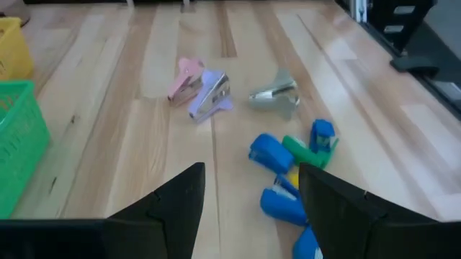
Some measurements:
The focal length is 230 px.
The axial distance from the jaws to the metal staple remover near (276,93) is 15.3 cm.
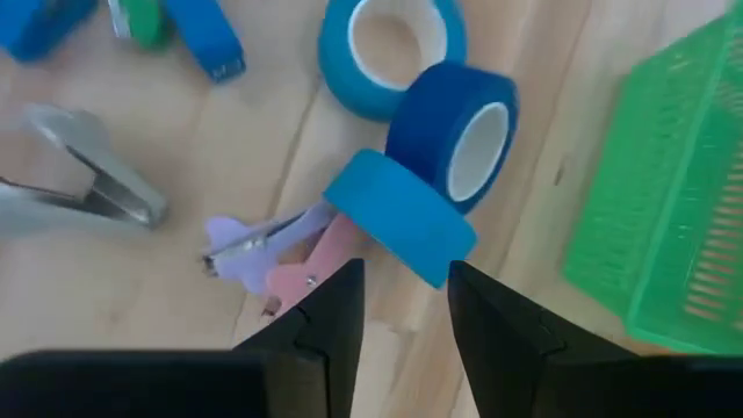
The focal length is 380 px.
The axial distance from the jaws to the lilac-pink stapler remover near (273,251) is 3.2 cm.
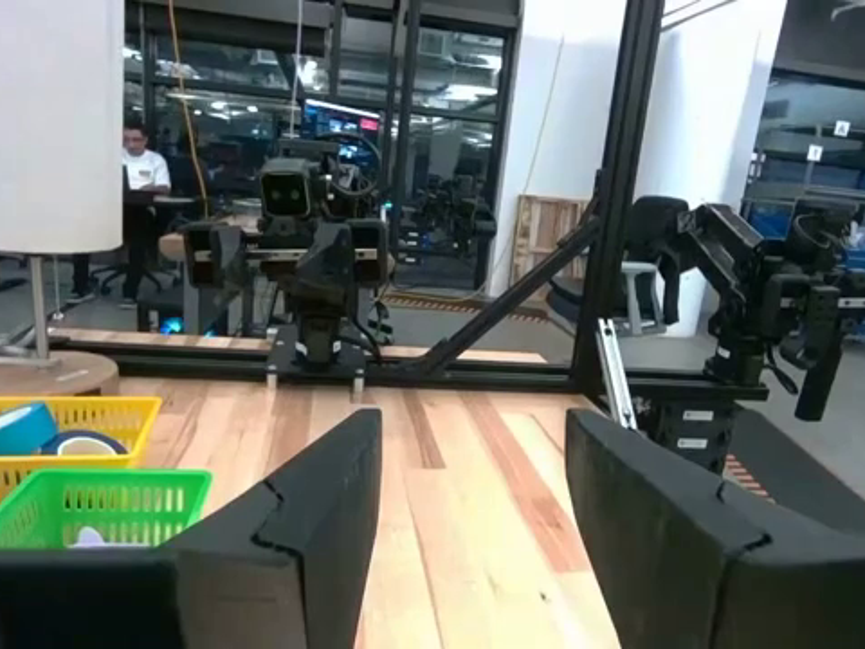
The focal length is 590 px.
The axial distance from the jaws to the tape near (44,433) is 27.9 cm.
